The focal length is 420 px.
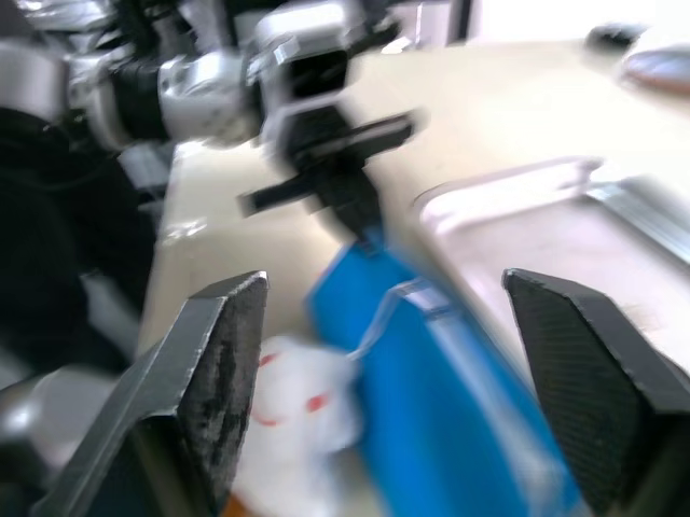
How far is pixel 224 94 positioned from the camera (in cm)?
30.0

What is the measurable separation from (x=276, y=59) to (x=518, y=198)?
0.748 feet

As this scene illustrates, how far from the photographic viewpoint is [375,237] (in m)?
0.225

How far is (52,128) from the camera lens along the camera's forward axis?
0.967ft

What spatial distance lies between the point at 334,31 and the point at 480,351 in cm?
17.1

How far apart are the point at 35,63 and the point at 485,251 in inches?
13.52

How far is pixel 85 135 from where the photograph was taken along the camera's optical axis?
0.305 m

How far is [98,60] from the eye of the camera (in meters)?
0.299

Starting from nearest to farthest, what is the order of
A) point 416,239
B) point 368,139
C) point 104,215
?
point 368,139 < point 416,239 < point 104,215

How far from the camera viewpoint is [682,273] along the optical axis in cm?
29.5

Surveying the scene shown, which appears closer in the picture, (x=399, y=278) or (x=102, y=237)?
(x=399, y=278)

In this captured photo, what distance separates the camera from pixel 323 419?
0.593ft

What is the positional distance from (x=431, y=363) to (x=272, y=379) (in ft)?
0.230

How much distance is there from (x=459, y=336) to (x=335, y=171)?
5.03 inches

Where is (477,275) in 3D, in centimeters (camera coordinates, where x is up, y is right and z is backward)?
(-1.3, 9.2, -29.0)

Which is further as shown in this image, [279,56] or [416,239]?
[416,239]

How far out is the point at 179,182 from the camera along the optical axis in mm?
407

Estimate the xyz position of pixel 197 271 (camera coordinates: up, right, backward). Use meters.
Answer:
(-0.012, -0.108, -0.313)

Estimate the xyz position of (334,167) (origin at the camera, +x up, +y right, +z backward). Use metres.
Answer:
(0.053, -0.005, -0.253)

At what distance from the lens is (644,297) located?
0.278m

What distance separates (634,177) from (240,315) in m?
0.397

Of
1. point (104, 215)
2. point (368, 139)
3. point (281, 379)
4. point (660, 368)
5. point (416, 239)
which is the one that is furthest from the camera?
point (104, 215)

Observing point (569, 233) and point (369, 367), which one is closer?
point (369, 367)
